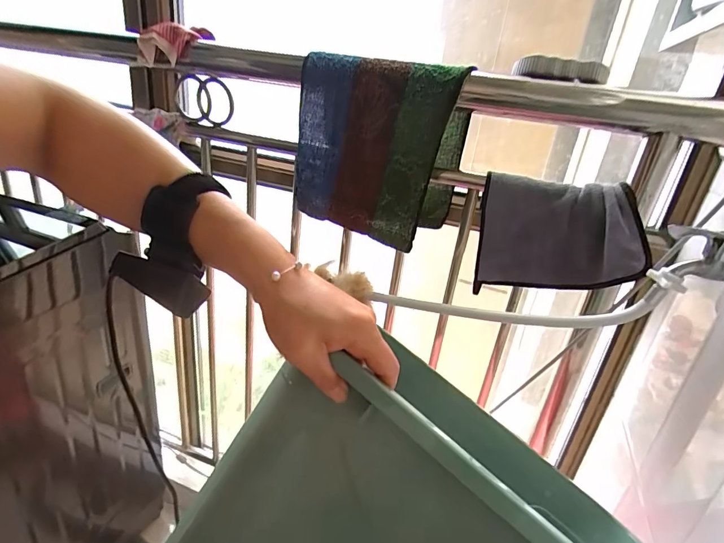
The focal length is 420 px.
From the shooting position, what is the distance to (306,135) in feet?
2.54

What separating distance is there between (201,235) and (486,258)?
54.8cm

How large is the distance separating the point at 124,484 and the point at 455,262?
1287 millimetres

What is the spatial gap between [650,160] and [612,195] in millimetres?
83

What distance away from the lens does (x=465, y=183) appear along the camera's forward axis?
2.372ft

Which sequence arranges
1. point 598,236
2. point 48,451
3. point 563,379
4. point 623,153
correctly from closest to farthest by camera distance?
point 598,236 → point 623,153 → point 563,379 → point 48,451

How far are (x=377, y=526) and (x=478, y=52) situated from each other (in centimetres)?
82.4

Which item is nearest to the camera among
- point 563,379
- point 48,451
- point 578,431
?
point 563,379

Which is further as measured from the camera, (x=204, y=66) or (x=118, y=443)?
(x=118, y=443)

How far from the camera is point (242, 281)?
0.31m

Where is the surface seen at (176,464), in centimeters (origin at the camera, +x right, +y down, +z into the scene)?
(-58.7, 61.2, 132.3)

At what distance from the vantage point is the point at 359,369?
298mm

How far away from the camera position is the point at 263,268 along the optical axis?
0.29 m

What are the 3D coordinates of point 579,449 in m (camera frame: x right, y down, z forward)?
(0.454, 0.370, 0.873)

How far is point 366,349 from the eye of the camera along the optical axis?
0.958 ft

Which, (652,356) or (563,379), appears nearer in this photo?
(563,379)

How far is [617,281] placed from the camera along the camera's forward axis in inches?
23.73

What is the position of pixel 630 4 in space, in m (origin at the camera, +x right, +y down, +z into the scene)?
(1.216, -1.208, 1.894)

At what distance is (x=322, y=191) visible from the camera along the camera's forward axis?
0.81 m

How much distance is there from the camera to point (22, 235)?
1.36 m

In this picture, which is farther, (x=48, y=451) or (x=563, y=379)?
(x=48, y=451)

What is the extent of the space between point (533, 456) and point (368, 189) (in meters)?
0.50

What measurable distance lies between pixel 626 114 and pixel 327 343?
598 mm
